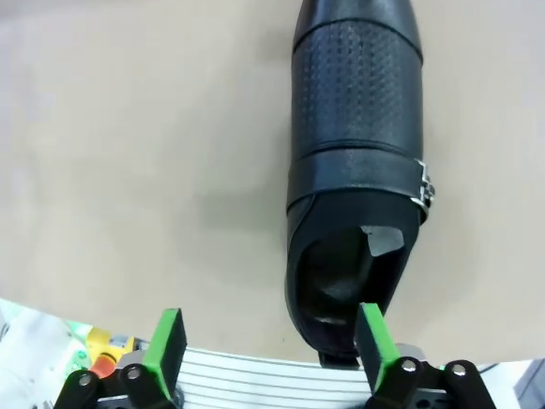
1. What distance is the surface at (14, 328) from the camera at?
A) 0.419m
B) 0.693m
A) 0.419m
2. What distance is the surface at (217, 38) from the camera at?
A) 0.215m
B) 0.138m
A) 0.215m
3. What's the range from the camera to the surface at (126, 164)?
A) 0.056m
B) 0.119m
C) 0.027m
D) 0.251m
D) 0.251m
4. Is it the case that the surface at (408, 0) lies farther from the camera than the surface at (104, 215)?
A) Yes
B) No
B) No
5. I want to know how far the surface at (448, 354) is from the camera.
A) 1.813m
B) 1.016m
C) 0.569m
D) 0.319m
D) 0.319m
6. distance from camera to the surface at (28, 138)?
A) 0.151m
B) 0.391m
C) 0.628m
D) 0.243m
D) 0.243m
